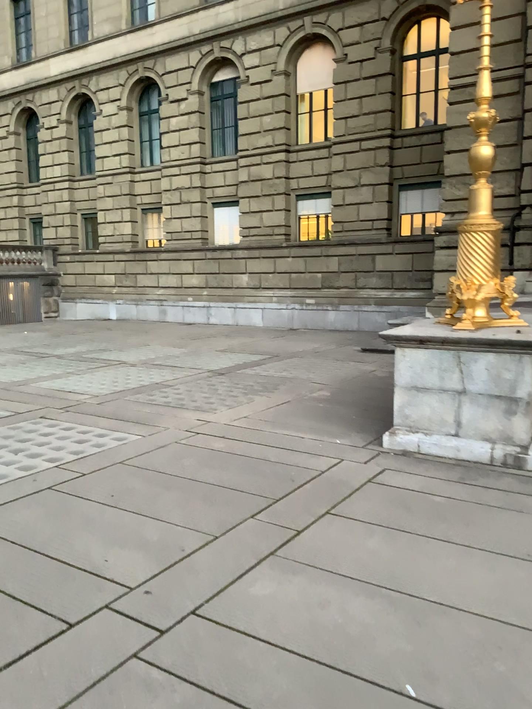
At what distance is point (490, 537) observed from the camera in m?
3.72

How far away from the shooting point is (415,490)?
178 inches

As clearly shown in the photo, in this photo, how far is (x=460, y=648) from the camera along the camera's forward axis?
2.63m

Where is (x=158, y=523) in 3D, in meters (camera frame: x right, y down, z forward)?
(-0.72, 1.19, 3.96)

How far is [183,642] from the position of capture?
268 centimetres

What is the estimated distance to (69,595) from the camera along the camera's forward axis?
121 inches

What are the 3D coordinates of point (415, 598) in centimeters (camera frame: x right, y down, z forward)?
(78, 130, 304)

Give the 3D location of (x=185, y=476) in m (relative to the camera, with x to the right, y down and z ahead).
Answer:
(-0.65, 1.07, 4.86)

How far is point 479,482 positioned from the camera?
4676mm

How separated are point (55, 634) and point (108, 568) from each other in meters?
0.65

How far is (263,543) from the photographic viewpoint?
3.68 metres

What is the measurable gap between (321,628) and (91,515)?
198 cm

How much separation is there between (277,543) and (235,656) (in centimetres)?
113

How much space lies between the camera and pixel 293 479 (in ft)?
15.7

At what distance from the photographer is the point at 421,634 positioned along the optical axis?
2.74 metres
